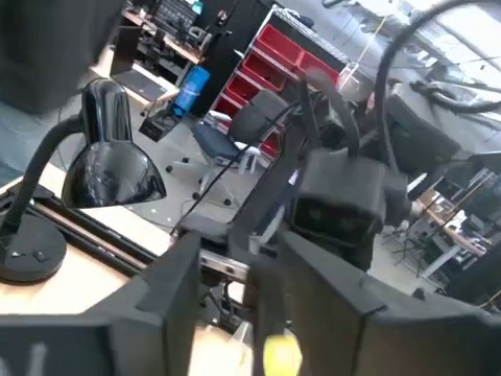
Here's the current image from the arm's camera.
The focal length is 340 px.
<question>Compute the left/right, up/down and forward/back components of the move to the yellow marker, in the hand frame. Report lengths in centimetres. Return JSON. Use signs: + is right and down and forward.</question>
<answer>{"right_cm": 2.6, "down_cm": 7.8, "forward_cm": 3.7}</answer>
